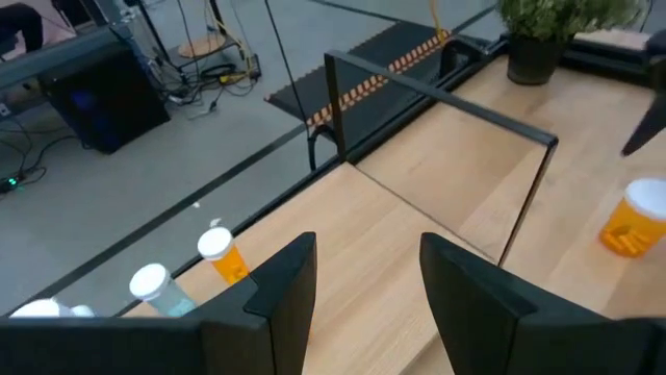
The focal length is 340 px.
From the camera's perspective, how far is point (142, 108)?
79.20 inches

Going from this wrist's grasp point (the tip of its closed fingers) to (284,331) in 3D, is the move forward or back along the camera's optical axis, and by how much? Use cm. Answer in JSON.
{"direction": "back", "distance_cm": 4.2}

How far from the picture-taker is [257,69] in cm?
239.0

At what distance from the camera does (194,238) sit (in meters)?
1.476

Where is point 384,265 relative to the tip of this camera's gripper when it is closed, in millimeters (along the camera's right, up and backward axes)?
(33, -46, -189)

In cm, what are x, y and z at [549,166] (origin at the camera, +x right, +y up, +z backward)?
(26.4, 3.1, -41.3)

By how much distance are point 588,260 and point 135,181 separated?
197.0cm

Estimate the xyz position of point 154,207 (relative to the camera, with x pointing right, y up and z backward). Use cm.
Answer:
(-88.5, -8.1, -163.8)

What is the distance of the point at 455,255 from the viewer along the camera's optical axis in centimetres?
8.5

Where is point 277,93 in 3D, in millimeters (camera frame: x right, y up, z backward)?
(-385, 644, -2219)

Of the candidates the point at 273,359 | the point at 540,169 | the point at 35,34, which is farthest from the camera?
the point at 35,34

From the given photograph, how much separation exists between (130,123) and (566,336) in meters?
2.367

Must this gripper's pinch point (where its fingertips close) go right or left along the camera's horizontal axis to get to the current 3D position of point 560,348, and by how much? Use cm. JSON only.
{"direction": "right", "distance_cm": 2.2}

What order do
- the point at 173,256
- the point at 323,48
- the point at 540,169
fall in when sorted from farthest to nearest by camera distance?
the point at 323,48 → the point at 173,256 → the point at 540,169

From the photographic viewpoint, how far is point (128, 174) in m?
1.839

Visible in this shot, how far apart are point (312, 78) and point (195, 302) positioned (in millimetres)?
2179

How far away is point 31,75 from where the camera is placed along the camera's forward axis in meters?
1.728

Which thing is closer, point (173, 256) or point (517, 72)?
point (517, 72)

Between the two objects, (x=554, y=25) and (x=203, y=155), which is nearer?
(x=554, y=25)

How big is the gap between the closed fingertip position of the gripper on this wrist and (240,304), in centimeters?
5.5

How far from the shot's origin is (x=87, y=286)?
1.377 meters

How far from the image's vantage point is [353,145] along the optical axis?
0.458 meters

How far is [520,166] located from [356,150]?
0.208m

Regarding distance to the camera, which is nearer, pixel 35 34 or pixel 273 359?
pixel 273 359

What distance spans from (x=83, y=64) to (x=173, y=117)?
54.4cm

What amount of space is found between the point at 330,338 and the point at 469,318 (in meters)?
0.207

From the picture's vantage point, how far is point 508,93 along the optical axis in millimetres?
529
